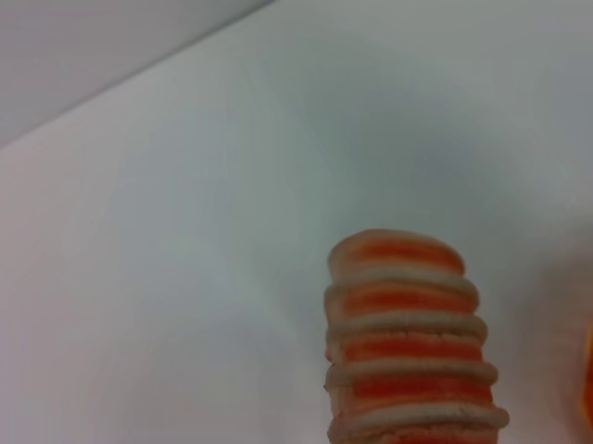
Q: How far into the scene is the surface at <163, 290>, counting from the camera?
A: 29.8 cm
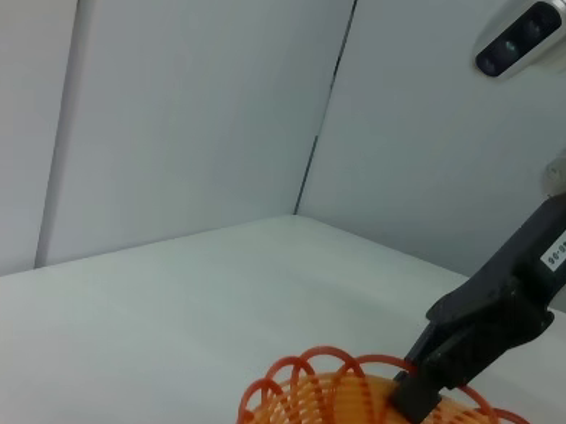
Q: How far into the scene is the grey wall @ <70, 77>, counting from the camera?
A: 57.9 cm
